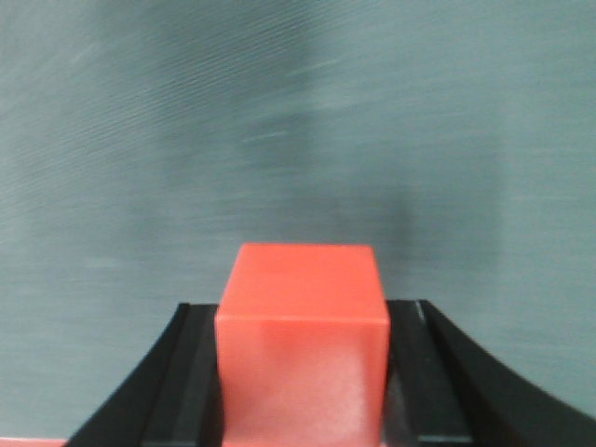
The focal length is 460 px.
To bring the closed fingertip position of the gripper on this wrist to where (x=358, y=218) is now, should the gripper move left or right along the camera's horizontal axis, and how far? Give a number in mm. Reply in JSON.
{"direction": "right", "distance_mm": 20}

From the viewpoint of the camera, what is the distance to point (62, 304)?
0.560 ft

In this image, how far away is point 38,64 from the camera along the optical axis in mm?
155

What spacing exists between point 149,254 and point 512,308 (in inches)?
5.06

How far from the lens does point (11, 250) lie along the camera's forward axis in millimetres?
168

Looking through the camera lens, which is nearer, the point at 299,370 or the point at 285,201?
the point at 299,370

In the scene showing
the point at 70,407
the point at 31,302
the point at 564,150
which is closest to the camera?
the point at 564,150

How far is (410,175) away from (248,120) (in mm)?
58

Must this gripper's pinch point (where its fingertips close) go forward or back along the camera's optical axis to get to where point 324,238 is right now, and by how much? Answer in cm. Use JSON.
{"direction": "forward", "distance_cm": 4.0}

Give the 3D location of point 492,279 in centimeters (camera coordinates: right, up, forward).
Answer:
(6.6, -2.5, 15.9)

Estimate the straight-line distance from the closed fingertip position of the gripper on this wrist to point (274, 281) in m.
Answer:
0.02

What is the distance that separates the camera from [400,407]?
88 mm

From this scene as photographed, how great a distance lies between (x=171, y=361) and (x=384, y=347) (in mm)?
42

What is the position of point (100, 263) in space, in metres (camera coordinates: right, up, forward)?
(-0.071, -0.020, 0.166)

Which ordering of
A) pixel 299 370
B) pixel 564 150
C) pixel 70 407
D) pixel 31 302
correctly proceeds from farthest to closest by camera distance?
pixel 70 407, pixel 31 302, pixel 564 150, pixel 299 370

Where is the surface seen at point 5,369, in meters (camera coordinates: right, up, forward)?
(-0.126, -0.069, 0.199)

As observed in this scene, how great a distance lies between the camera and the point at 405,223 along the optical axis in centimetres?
15.8

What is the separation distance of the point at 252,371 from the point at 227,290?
17mm

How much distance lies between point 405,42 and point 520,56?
1.42 inches

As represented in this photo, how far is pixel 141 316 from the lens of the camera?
0.17 m

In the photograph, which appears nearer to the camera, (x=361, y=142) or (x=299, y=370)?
(x=299, y=370)

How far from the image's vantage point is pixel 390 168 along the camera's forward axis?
155mm

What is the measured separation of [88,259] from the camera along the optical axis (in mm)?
166

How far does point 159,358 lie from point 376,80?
10.7cm

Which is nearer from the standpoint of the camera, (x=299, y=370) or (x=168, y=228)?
(x=299, y=370)

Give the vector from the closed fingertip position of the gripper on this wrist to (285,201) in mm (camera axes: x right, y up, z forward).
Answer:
(-5, 32, 38)

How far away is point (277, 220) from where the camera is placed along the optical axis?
16.0 cm
